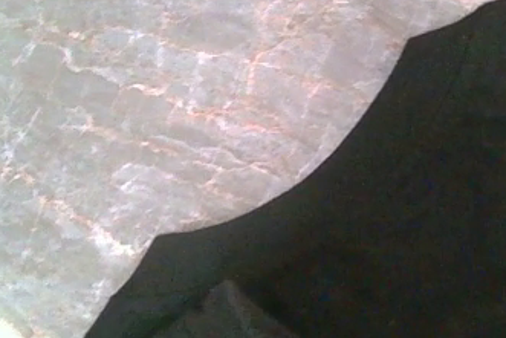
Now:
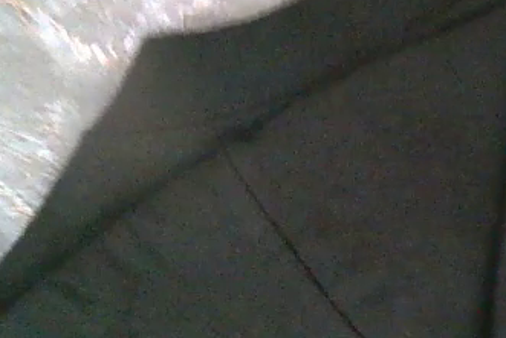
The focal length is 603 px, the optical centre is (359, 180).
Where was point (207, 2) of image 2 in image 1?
[198, 217]
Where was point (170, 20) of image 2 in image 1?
[174, 228]
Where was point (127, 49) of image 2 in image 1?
[146, 246]
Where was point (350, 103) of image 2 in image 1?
[287, 279]
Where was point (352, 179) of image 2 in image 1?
[289, 332]
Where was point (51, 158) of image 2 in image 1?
[90, 319]
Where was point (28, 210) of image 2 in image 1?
out of view
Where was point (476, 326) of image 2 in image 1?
out of view
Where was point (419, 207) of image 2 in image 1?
out of view
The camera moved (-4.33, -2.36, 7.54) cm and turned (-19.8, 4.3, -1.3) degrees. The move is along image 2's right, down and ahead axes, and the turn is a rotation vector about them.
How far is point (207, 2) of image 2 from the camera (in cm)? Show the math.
Same point in image 1: (198, 217)
Lens distortion: small
Corrected for the turn = (198, 217) rotated by (19.8, -4.3, 1.3) degrees = (142, -3)
Parallax in x = 142 − 207 = -65 px
Pixels from centre = 142 − 359 = -217 px
Depth = (focal length × move right − pixels from centre × move ahead) ÷ parallax = (603 × (-4.33) − (-217) × 7.54) ÷ (-65) = (-2610.99 − (-1636.18)) ÷ (-65) = -974.81 ÷ (-65) = 15.0 cm
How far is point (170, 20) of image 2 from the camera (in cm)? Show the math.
Same point in image 1: (174, 228)
Lens distortion: small
Corrected for the turn = (174, 228) rotated by (19.8, -4.3, 1.3) degrees = (117, 9)
Parallax in x = 117 − 170 = -53 px
Pixels from centre = 117 − 359 = -242 px
Depth = (focal length × move right − pixels from centre × move ahead) ÷ parallax = (603 × (-4.33) − (-242) × 7.54) ÷ (-53) = (-2610.99 − (-1824.68)) ÷ (-53) = -786.31 ÷ (-53) = 14.8 cm
